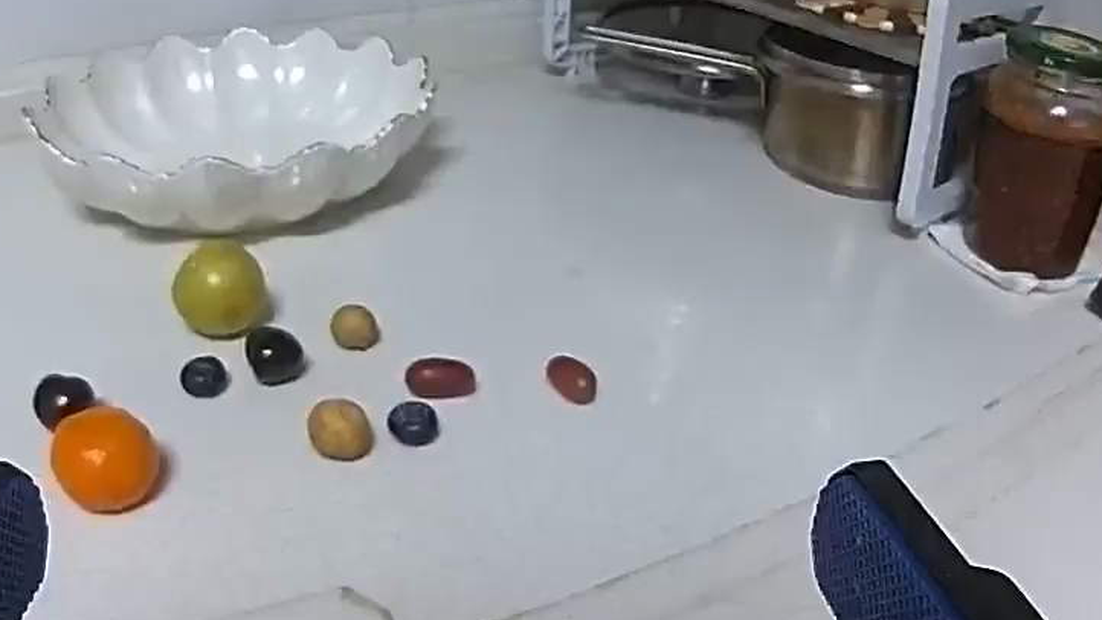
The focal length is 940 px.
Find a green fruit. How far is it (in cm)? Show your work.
Pixel: (215, 290)
Endpoints: (180, 316), (258, 264)
Size in the image = √((258 − 180)² + (316 − 264)²) = 94 px
Physical size ≈ 4.7 cm
Depth = focal length × physical size ÷ size in the image = 940 × 4.7 ÷ 94 = 47.0 cm
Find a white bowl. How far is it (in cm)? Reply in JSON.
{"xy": [241, 132], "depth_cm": 70.8}
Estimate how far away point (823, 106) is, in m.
0.60
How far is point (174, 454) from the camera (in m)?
0.38
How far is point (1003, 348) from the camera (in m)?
0.43
